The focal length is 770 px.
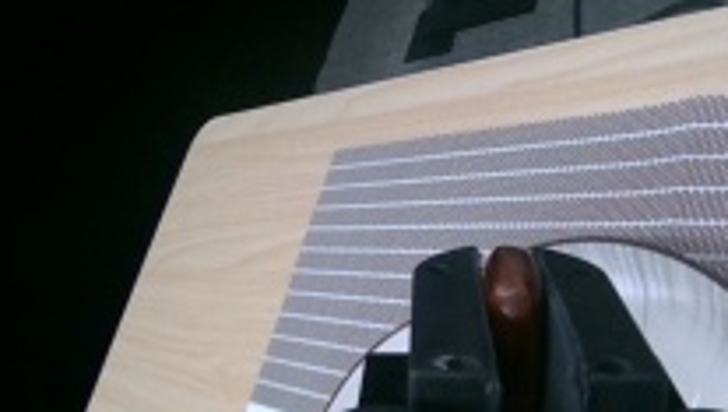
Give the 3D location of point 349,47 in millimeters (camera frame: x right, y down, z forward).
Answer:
(-27, -334, 1653)

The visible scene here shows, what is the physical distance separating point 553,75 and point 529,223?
0.074 m

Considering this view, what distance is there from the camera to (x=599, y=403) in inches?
2.82

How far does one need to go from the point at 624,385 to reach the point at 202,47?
1.305 metres

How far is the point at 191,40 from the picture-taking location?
1.298 meters

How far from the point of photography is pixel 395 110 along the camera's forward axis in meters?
0.424

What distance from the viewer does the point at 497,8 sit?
1445mm

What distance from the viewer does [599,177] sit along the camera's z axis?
0.985ft

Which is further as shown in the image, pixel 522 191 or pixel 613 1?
pixel 613 1

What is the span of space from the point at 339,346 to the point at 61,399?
0.833 m

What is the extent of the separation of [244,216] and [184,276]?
0.217 feet

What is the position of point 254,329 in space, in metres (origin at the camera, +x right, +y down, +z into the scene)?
(-0.061, 0.070, 0.438)

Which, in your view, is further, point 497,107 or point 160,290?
point 160,290

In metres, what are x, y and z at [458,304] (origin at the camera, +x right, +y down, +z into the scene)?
(0.012, 0.012, 0.092)

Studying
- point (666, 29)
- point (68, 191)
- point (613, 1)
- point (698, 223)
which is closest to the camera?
point (698, 223)

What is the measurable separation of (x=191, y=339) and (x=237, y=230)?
0.244 ft

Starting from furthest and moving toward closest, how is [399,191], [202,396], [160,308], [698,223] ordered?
[160,308]
[202,396]
[399,191]
[698,223]

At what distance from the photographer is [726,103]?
0.271m

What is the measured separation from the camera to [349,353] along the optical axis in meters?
0.367

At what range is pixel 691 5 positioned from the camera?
3.761 ft

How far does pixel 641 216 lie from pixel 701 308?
6.2cm

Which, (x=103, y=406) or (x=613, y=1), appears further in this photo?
(x=613, y=1)

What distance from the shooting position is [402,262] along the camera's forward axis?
36.8 centimetres
